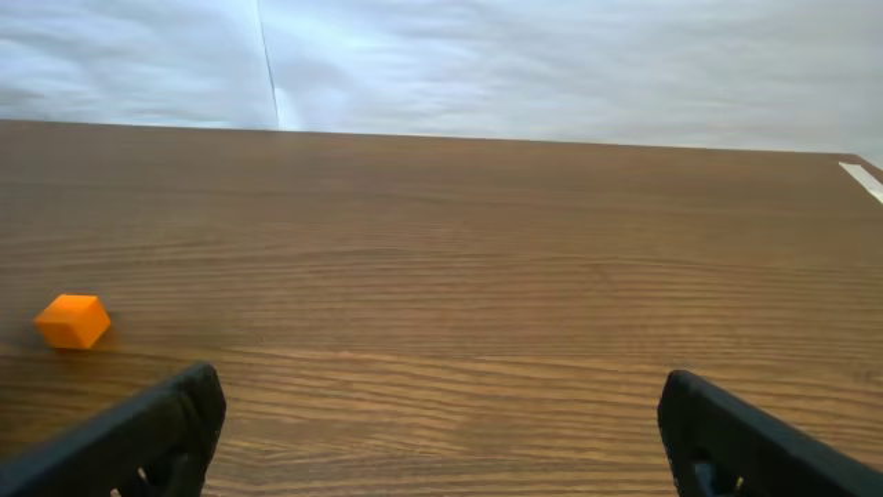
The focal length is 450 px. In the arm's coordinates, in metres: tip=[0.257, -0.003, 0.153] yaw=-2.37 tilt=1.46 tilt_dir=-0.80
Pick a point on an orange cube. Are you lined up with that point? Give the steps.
Orange cube: at (72, 322)
Spot straight below the gripper: below the image
Offset right in the image ≈ -0.245 m
Offset up in the image ≈ 0.152 m
Image right, in the arm's axes = (cos(yaw), sin(yaw)) = (cos(-2.37), sin(-2.37)) = (-0.717, -0.697)
Image up, in the arm's axes = (-sin(yaw), cos(yaw)) = (0.697, -0.717)
Move = offset right × image right + offset up × image up = -0.245 × (-0.717, -0.697) + 0.152 × (0.697, -0.717) = (0.282, 0.062) m
Target = tip + move = (0.257, -0.003) + (0.282, 0.062) = (0.539, 0.059) m
Distance to move = √(0.282² + 0.062²) = 0.289 m
Lined up (within 0.02 m)? 0.289 ≥ 0.02, so no
